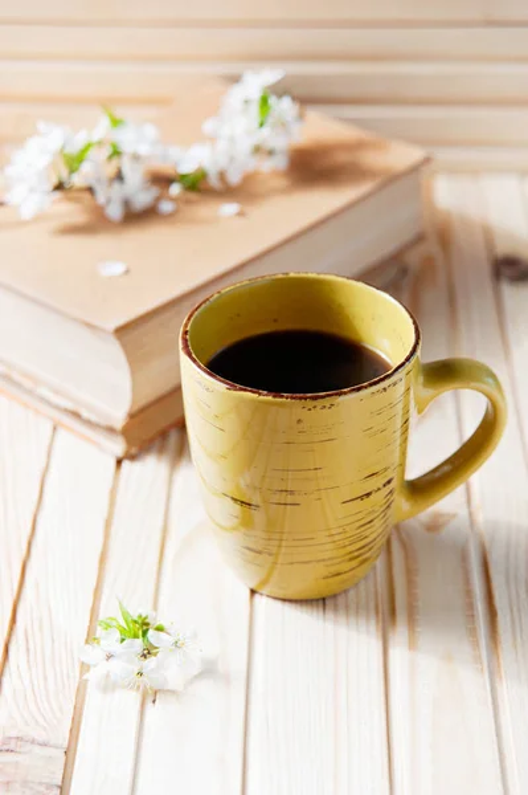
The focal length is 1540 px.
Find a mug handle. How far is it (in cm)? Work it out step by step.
Position in the image: (470, 448)
Edges: (413, 516), (477, 362)
Apparent span = sqrt((477 - 413)^2 + (516 - 362)^2) = 167 px
Real span: about 6.3 cm
Depth = focal length * real span / apparent span = 1540 * 6.3 / 167 = 58.1 cm
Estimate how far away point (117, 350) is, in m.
0.637
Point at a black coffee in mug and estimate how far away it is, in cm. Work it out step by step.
Position in the image: (298, 362)
Edges: (208, 362), (391, 365)
Apparent span = sqrt((391 - 208)^2 + (365 - 362)^2) = 183 px
Real span: about 7.0 cm
Depth = focal length * real span / apparent span = 1540 * 7.0 / 183 = 58.9 cm
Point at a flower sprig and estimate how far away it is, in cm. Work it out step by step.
Position in the image: (142, 652)
Edges: (84, 647), (199, 659)
Apparent span = sqrt((199 - 84)^2 + (659 - 647)^2) = 116 px
Real span: about 4.3 cm
Depth = focal length * real span / apparent span = 1540 * 4.3 / 116 = 57.1 cm
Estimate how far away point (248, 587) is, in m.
0.607
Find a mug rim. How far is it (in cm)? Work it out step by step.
Position in the image: (294, 395)
Edges: (180, 337), (418, 345)
Apparent span = sqrt((418 - 180)^2 + (345 - 337)^2) = 238 px
Real span: about 8.5 cm
Depth = focal length * real span / apparent span = 1540 * 8.5 / 238 = 55.0 cm
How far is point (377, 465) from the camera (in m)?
0.553
